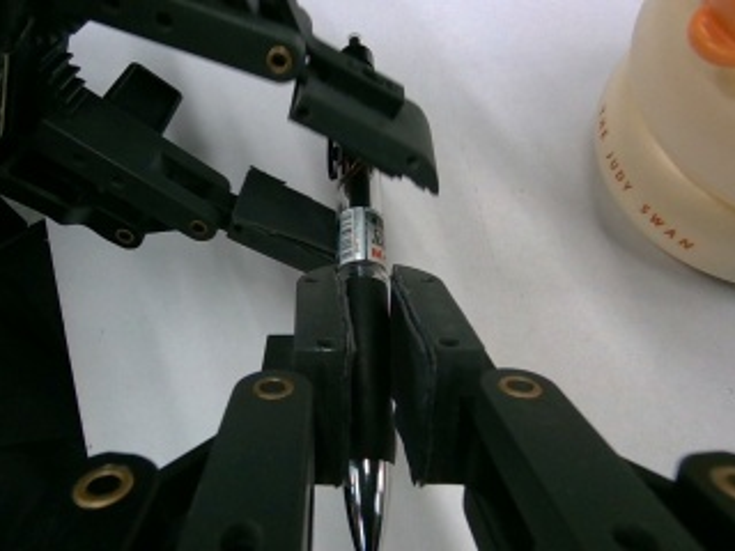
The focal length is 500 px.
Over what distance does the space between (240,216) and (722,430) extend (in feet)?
0.49

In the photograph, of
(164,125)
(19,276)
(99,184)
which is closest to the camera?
(99,184)

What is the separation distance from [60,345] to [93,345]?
9.5 cm

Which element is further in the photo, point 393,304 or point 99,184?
point 99,184

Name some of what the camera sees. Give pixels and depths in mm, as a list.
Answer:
- holder (708, 173): 131 mm
- pen (359, 244): 100 mm

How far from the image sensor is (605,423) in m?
0.15

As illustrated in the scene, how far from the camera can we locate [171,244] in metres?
0.20

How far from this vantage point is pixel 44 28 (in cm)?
10.3

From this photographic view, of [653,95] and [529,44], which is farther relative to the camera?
[529,44]

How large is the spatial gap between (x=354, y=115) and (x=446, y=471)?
0.07m

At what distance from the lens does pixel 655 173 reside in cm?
14.7

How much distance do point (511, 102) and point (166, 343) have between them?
0.16m

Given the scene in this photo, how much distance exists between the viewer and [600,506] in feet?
0.17

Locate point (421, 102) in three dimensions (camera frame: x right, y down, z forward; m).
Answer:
(0.021, -0.070, 0.205)

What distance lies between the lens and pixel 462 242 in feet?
0.59

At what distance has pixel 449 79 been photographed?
20.8 cm

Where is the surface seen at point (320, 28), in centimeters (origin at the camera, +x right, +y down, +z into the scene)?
(-2.2, -11.3, 22.7)

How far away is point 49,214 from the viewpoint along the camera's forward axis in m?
0.13
